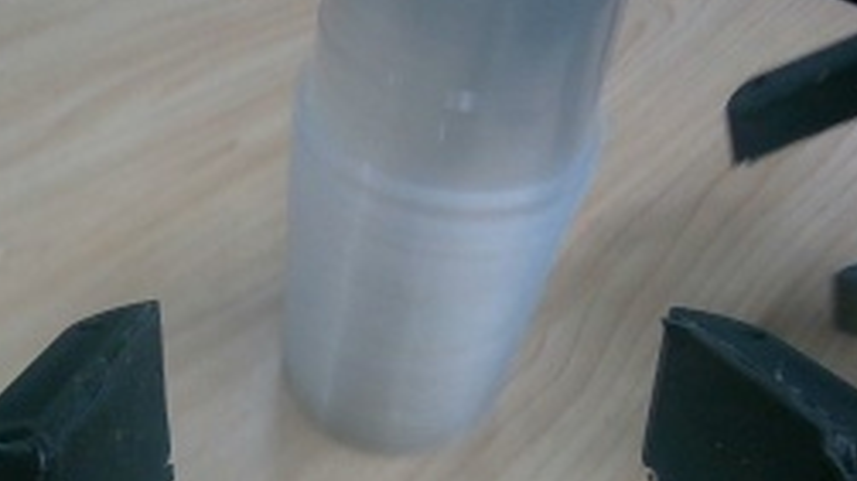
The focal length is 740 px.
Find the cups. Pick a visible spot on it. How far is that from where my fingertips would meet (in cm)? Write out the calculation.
Where the fingertips would meet: pixel (404, 380), depth ≈ 11.4 cm
Cups: pixel (438, 230), depth ≈ 15.4 cm
Forward = object depth - fingertip depth = 15.4 - 11.4 = 4.0 cm
Right of the fingertips ≈ 1.1 cm
Down from the fingertips ≈ -2.9 cm
Distance = √(forward² + right² + down²) = √(4.0² + 1.1² + (-2.9)²) = 5.1 cm
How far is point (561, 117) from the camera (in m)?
0.147
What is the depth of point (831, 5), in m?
0.458
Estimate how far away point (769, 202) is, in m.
0.320
